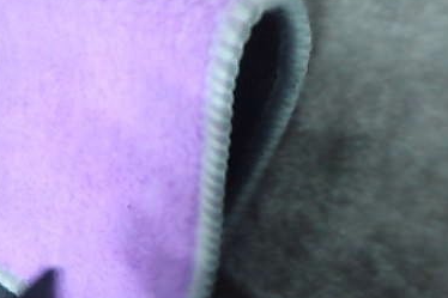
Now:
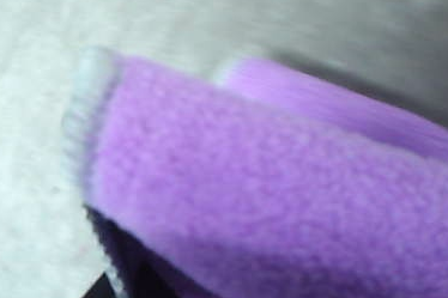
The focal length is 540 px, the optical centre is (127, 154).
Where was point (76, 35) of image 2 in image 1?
out of view
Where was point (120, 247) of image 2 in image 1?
moved
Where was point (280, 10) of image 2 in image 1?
out of view
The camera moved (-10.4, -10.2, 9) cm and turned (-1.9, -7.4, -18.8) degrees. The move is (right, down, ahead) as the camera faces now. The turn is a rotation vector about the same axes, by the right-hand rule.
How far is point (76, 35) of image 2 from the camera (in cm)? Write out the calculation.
In image 1: out of view, so can't triangulate
Depth ≈ 29.3 cm
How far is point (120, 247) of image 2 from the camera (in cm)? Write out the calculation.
In image 1: it moved, so can't triangulate
Depth ≈ 11.0 cm
